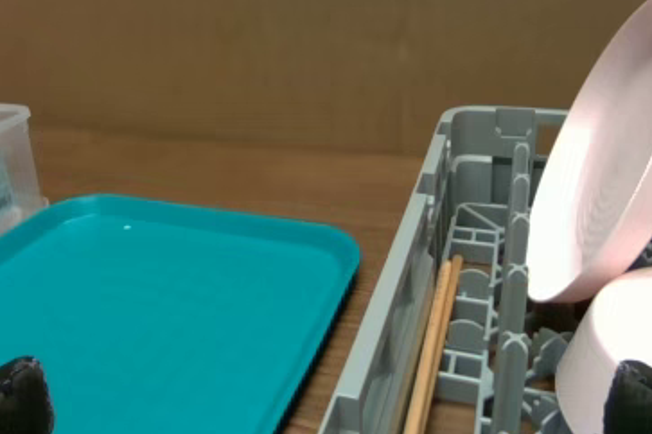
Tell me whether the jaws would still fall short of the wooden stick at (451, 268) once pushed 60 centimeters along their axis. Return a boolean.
false
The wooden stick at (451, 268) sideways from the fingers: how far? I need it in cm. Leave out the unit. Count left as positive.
-8.5
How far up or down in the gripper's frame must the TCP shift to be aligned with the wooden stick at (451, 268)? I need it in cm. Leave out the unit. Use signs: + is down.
15.3
